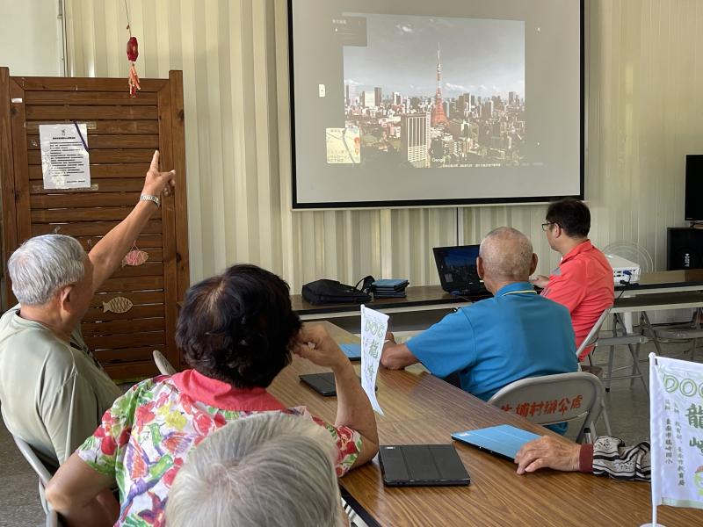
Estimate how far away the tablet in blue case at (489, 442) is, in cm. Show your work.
Opposite edges: (451, 434), (538, 437)
True size ≈ 22.3 cm
Size in the image = √((538 − 451)² + (437 − 434)²) = 87 px
Focal length ≈ 770 px
Depth = focal length × true size ÷ size in the image = 770 × 22.3 ÷ 87 = 197.4 cm
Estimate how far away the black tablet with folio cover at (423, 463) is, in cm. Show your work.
Opposite edges: (379, 465), (463, 464)
True size ≈ 19.7 cm
Size in the image = √((463 − 379)² + (465 − 464)²) = 84 px
Depth = focal length × true size ÷ size in the image = 770 × 19.7 ÷ 84 = 180.6 cm
